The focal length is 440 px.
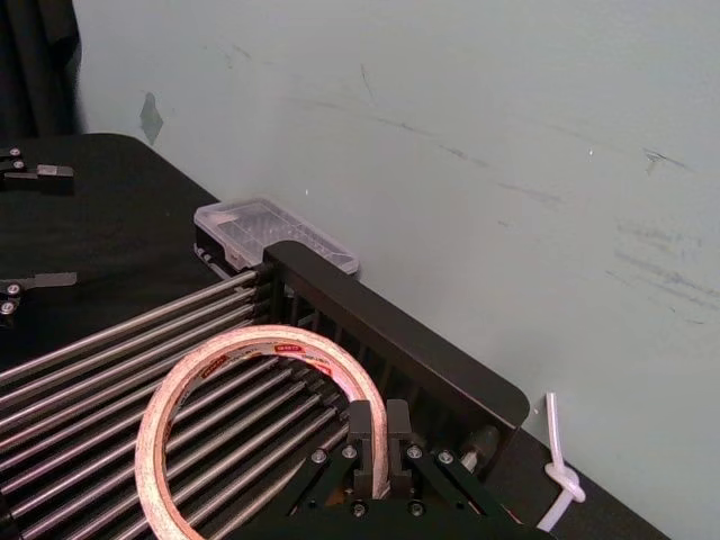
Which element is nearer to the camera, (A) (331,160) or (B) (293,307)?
(B) (293,307)

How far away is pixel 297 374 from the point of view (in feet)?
1.112

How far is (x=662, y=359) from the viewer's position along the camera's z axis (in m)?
0.274

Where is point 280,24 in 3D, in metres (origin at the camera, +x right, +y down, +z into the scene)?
(-0.077, -0.237, 0.413)

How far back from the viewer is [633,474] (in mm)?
309

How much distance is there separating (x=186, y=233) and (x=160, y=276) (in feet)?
0.276

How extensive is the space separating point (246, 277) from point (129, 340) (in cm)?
8.7

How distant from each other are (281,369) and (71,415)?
0.452 feet

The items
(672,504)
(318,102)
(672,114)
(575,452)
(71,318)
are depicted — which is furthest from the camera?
(318,102)

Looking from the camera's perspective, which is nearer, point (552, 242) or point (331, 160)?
point (552, 242)

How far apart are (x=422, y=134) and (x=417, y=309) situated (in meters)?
0.153

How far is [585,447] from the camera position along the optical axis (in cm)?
32.8

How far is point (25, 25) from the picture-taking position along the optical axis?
696 mm

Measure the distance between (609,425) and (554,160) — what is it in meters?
0.190

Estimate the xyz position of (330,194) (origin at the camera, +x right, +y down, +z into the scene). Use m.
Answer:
(-0.032, -0.081, 0.437)

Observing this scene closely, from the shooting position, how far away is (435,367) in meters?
0.264

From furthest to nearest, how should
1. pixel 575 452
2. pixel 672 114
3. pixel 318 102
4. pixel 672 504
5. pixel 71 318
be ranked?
pixel 318 102 → pixel 71 318 → pixel 575 452 → pixel 672 504 → pixel 672 114

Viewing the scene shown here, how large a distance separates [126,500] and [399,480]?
176 mm

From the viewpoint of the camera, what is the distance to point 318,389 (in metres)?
0.328

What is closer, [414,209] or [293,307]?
[293,307]

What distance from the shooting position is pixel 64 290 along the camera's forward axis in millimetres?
227

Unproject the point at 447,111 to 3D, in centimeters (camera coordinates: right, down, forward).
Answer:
(6.2, -12.1, 32.4)

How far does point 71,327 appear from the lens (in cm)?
35.4
